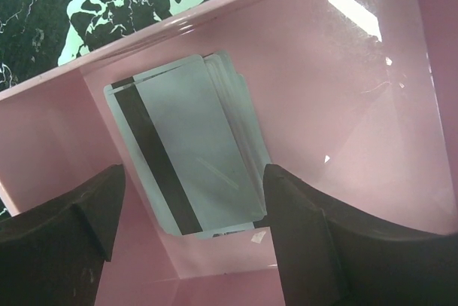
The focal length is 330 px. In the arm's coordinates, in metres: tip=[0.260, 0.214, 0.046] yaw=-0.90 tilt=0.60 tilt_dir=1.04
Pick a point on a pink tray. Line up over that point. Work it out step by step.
Pink tray: at (322, 31)
Where the gripper would land: (188, 154)
Offset right in the image ≈ 0.058 m
Offset up in the image ≈ 0.059 m
Image right, in the arm's axes = (cos(yaw), sin(yaw)) = (cos(-0.90), sin(-0.90)) = (0.622, -0.783)
Image up, in the arm's axes = (-sin(yaw), cos(yaw)) = (0.783, 0.622)
Move = offset right × image right + offset up × image up = 0.058 × (0.622, -0.783) + 0.059 × (0.783, 0.622) = (0.082, -0.009) m
New position = tip + move = (0.260, 0.214) + (0.082, -0.009) = (0.342, 0.205) m
Distance to move = √(0.082² + (-0.009)²) = 0.082 m
Lined up before moving (within 0.02 m)? 0.082 ≥ 0.02, so no
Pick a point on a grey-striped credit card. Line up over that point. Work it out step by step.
Grey-striped credit card: at (182, 109)
Where the gripper would land: (188, 154)
Offset right in the image ≈ -0.003 m
Offset up in the image ≈ 0.023 m
Image right, in the arm's axes = (cos(yaw), sin(yaw)) = (cos(-0.90), sin(-0.90)) = (0.622, -0.783)
Image up, in the arm's axes = (-sin(yaw), cos(yaw)) = (0.783, 0.622)
Move = offset right × image right + offset up × image up = -0.003 × (0.622, -0.783) + 0.023 × (0.783, 0.622) = (0.016, 0.017) m
New position = tip + move = (0.260, 0.214) + (0.016, 0.017) = (0.276, 0.231) m
Distance to move = √(0.016² + 0.017²) = 0.023 m
Lined up before moving (within 0.02 m)? 0.023 ≥ 0.02, so no
